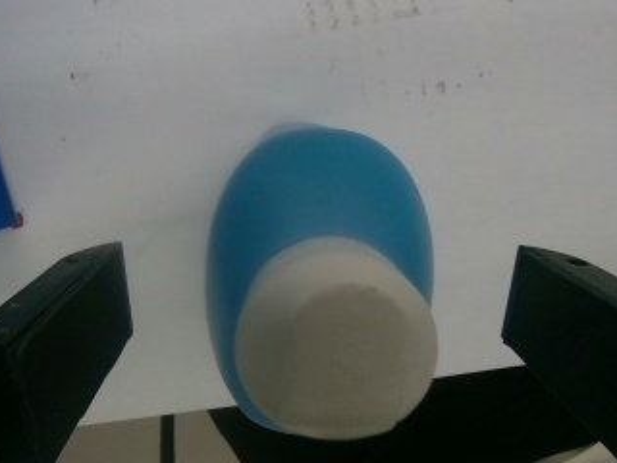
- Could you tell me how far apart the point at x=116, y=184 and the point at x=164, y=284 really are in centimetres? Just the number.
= 6.5
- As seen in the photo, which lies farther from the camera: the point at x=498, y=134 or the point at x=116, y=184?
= point at x=498, y=134
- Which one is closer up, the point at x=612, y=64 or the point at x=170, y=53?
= point at x=170, y=53
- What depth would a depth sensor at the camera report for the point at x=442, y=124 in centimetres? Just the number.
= 26.6
